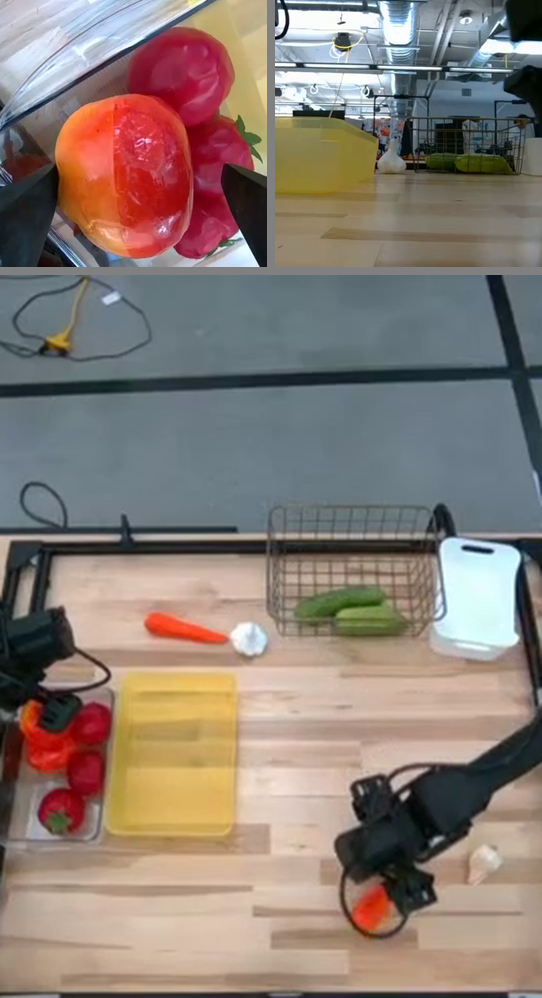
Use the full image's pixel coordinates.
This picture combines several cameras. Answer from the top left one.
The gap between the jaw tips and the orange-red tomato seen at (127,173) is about 2.2 centimeters.
